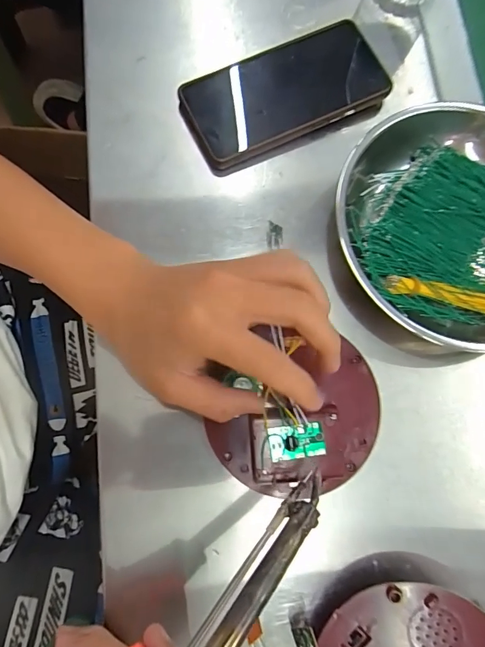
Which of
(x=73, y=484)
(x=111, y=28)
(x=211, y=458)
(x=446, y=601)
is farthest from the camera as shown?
(x=211, y=458)

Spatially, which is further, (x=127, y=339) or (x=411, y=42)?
(x=411, y=42)

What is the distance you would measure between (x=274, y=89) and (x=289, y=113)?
0.073 feet

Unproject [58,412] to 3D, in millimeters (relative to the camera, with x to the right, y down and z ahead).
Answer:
(-192, 95, 431)

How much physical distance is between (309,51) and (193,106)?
0.355 feet

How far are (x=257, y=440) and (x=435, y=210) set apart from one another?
0.217 meters

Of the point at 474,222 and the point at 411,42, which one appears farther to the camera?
the point at 411,42

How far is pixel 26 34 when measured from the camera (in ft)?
4.159

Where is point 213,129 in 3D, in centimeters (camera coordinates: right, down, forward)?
(-2.2, -15.1, 32.8)

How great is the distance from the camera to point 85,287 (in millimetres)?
258

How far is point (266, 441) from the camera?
0.263 m

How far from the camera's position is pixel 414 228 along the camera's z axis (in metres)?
0.311

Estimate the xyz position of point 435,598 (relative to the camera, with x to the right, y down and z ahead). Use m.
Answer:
(0.116, 0.165, 0.236)

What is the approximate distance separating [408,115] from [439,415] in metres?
0.225

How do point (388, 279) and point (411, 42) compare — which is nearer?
point (388, 279)

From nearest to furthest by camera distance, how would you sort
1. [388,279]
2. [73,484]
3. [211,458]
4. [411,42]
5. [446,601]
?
[446,601]
[388,279]
[411,42]
[73,484]
[211,458]

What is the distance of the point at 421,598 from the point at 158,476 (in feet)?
1.358

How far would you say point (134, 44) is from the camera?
1.164 feet

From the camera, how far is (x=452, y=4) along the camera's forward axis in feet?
1.214

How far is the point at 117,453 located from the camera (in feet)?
1.903

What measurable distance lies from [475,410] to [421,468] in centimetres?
6.0

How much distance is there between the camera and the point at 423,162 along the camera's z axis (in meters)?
0.321

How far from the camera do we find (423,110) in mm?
313
